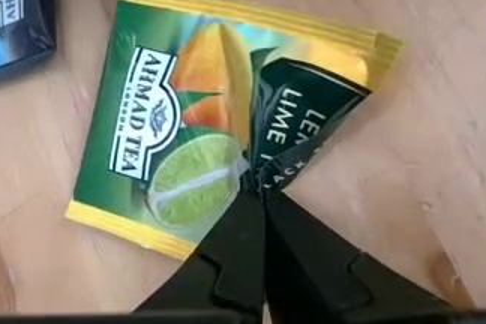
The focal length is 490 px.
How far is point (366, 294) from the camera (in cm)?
6.3
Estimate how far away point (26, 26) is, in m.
0.165
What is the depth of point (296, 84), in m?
0.116
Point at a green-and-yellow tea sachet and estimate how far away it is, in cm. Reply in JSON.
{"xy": [234, 81], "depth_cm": 12.4}
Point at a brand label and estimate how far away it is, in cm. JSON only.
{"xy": [147, 119], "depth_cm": 13.5}
